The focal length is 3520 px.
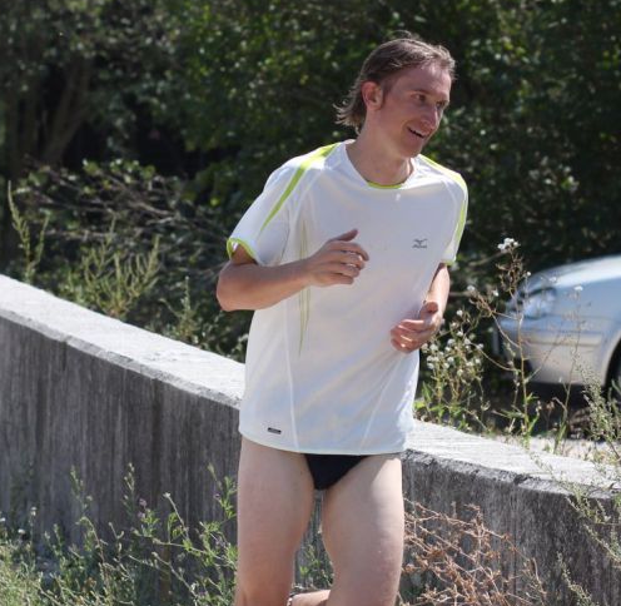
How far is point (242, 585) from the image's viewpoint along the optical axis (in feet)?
27.2

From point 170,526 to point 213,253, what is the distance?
18.1m

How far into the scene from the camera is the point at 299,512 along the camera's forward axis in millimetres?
8181

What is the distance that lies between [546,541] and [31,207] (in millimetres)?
23467

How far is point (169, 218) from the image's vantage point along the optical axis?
95.8 feet

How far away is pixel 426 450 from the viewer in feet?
31.9

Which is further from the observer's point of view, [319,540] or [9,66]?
[9,66]

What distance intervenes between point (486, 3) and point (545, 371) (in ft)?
27.8

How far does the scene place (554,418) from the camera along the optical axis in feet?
71.1

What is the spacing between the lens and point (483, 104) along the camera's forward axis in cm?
2908

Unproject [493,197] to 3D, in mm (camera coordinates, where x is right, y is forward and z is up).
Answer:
(1450, 27818, 837)

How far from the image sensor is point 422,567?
9.36 m

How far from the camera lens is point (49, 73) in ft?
137

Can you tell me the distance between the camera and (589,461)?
32.6 ft

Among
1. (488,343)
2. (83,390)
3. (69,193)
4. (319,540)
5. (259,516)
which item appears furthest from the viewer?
(69,193)

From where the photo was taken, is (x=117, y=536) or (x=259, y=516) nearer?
(x=259, y=516)

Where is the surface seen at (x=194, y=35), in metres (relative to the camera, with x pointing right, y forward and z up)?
(-1.00, 30.30, 2.30)

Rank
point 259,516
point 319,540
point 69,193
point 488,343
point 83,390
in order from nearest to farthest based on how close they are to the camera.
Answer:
point 259,516 → point 319,540 → point 83,390 → point 488,343 → point 69,193

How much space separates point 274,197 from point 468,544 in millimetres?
1558

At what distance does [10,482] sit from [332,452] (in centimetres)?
719

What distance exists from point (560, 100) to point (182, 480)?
16.3 meters

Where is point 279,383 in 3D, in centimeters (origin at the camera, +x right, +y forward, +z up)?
(-7, 823, -19)

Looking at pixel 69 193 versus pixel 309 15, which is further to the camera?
pixel 69 193
